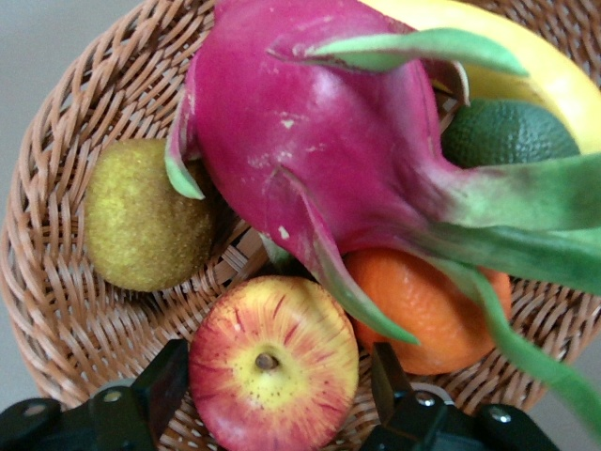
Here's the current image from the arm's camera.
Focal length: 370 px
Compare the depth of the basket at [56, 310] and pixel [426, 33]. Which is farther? The basket at [56, 310]
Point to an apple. [273, 371]
